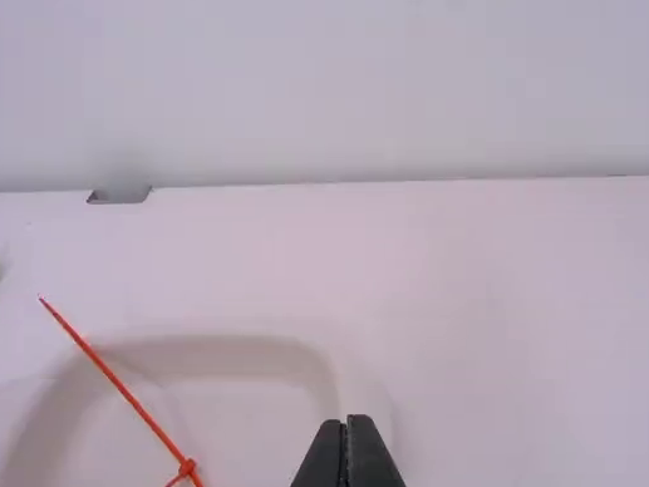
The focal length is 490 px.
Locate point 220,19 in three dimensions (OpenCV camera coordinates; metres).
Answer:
(-0.099, -0.214, 0.484)

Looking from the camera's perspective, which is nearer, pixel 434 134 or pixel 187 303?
pixel 187 303

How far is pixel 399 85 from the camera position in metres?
0.517

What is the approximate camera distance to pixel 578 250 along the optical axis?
44.4 centimetres

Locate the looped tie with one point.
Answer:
(185,467)

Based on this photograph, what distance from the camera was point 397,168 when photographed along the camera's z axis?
0.571 metres

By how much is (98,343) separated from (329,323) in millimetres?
163

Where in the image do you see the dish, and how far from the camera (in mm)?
[259, 378], 334 mm

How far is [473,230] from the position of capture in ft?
1.564

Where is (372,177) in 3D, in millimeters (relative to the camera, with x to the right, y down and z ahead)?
(56, -77, 578)

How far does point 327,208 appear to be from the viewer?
1.701ft

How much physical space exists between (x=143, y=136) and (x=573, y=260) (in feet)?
1.509

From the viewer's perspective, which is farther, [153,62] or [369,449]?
[153,62]

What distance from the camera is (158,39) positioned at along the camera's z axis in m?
0.496

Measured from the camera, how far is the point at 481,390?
0.325 metres

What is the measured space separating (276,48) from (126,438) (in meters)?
0.376

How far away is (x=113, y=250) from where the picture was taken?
47.6 cm

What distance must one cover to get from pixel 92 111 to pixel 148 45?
0.100 metres
